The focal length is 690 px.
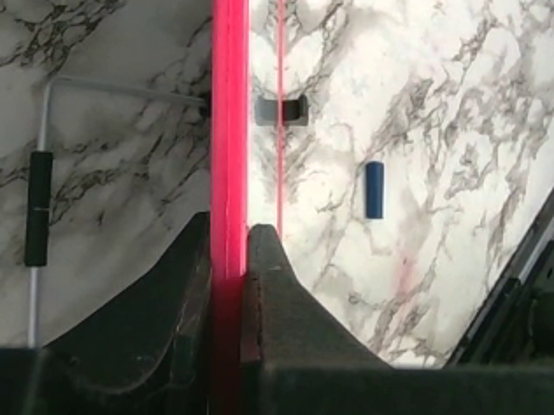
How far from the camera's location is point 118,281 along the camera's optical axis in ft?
1.163

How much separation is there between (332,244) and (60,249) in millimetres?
207

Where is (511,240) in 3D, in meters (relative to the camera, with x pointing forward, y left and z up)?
(0.681, -0.229, -0.032)

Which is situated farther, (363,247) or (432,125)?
(432,125)

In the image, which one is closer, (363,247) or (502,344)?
(363,247)

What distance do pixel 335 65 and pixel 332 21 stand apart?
0.031m

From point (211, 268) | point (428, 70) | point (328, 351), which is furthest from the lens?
point (428, 70)

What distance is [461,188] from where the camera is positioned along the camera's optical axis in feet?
2.009

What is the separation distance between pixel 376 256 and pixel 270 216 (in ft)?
0.393

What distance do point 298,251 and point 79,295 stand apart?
0.162m

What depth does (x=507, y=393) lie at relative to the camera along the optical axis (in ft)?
0.110

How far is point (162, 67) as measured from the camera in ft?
1.221

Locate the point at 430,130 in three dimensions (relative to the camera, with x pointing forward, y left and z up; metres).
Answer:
(0.574, -0.128, 0.065)

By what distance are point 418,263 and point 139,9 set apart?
12.26 inches

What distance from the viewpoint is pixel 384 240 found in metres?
0.526

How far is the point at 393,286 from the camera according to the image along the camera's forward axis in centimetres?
53.3

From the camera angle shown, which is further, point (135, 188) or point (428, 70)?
point (428, 70)

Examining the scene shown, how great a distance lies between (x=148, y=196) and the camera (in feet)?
1.203

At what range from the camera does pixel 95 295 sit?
0.344 meters

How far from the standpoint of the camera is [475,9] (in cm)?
63.5

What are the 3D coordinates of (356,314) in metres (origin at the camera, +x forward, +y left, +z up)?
(0.500, -0.057, -0.076)

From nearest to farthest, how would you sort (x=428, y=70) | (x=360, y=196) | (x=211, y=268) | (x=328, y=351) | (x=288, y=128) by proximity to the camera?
(x=328, y=351) → (x=211, y=268) → (x=288, y=128) → (x=360, y=196) → (x=428, y=70)

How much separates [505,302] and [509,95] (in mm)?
202
